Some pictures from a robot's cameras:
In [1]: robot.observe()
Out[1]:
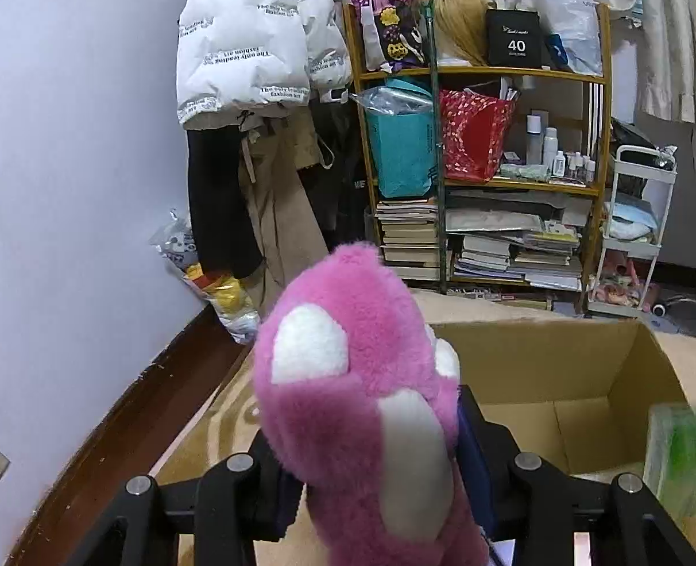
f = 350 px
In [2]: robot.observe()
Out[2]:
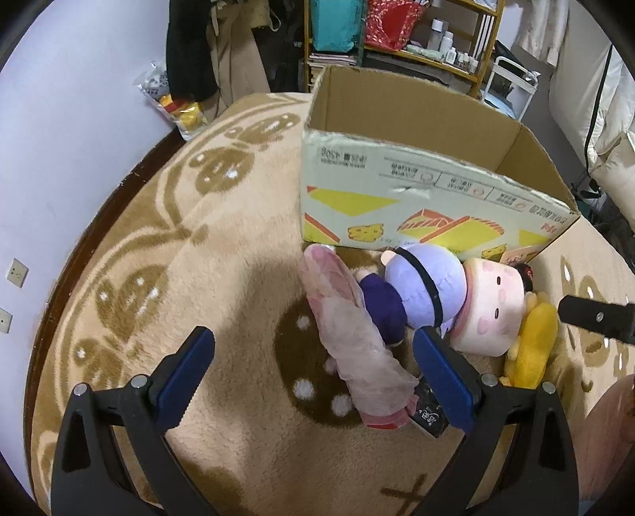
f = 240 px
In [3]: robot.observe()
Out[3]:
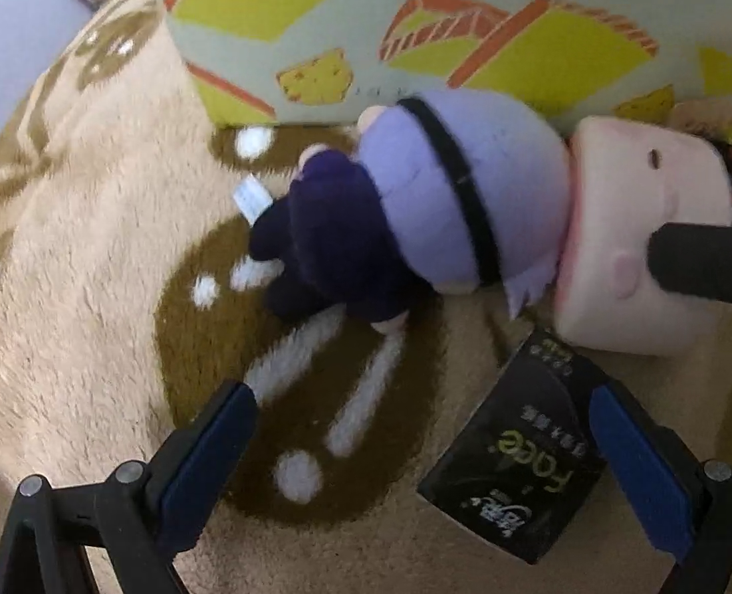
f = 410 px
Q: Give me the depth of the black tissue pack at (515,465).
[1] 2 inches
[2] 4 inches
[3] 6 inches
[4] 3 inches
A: [2] 4 inches
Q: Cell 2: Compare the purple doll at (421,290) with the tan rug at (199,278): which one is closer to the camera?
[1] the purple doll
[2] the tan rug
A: [1] the purple doll
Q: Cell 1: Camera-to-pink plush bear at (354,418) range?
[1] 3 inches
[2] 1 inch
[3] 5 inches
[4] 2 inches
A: [1] 3 inches
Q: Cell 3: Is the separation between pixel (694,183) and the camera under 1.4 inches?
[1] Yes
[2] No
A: [2] No
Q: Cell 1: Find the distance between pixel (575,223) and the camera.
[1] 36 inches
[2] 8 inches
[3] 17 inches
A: [1] 36 inches
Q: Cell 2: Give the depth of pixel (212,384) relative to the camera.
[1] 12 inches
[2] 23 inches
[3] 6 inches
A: [3] 6 inches
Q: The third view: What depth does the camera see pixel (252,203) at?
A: 6 inches
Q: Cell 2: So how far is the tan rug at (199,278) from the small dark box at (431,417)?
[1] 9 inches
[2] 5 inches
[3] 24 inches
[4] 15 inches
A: [1] 9 inches
